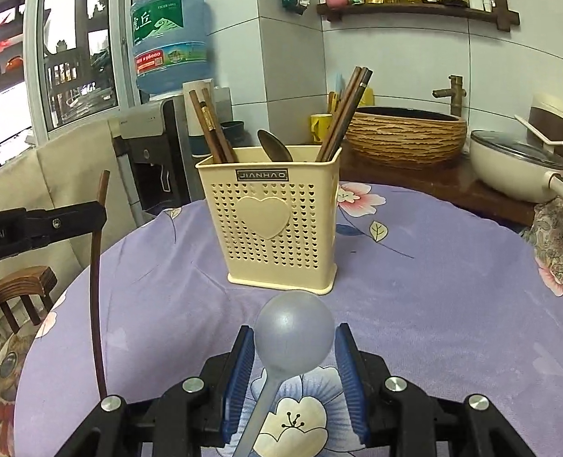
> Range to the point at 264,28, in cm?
74.1
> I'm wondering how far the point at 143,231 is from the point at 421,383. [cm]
50.9
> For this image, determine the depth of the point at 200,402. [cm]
6.8
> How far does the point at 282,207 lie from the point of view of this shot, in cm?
27.2
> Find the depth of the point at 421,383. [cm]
19.1
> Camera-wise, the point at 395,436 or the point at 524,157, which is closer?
point at 395,436
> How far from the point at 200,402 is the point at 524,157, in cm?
67.9
